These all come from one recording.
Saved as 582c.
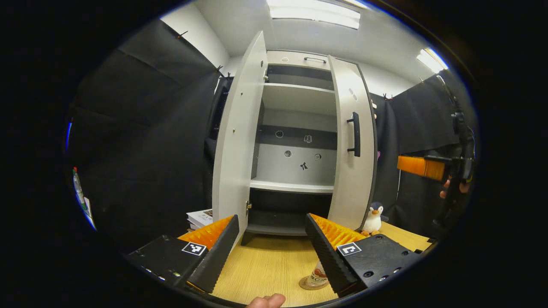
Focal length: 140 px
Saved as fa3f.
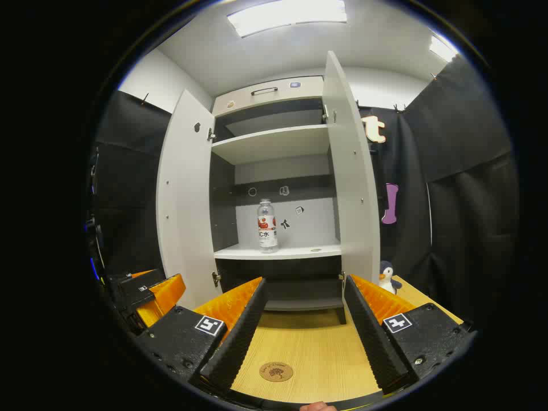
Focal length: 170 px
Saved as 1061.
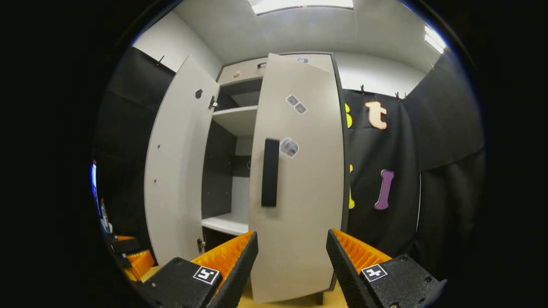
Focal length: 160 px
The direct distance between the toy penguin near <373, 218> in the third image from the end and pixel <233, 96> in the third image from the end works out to 86.6cm.
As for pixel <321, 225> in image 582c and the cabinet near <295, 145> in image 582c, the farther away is the cabinet near <295, 145> in image 582c.
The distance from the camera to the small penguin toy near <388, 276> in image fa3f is 47.7cm.
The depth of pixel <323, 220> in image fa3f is 81.8cm.
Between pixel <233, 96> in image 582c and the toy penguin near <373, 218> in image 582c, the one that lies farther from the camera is the toy penguin near <373, 218> in image 582c.
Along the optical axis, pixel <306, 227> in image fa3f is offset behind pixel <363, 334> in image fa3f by 77.6cm.
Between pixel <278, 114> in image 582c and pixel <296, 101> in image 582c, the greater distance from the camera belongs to pixel <278, 114> in image 582c.
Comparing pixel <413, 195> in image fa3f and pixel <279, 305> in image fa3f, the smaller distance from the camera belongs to pixel <279, 305> in image fa3f.
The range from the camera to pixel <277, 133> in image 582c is 73.8cm.
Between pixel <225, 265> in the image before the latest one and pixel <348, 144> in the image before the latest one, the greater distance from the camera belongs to pixel <225, 265> in the image before the latest one.
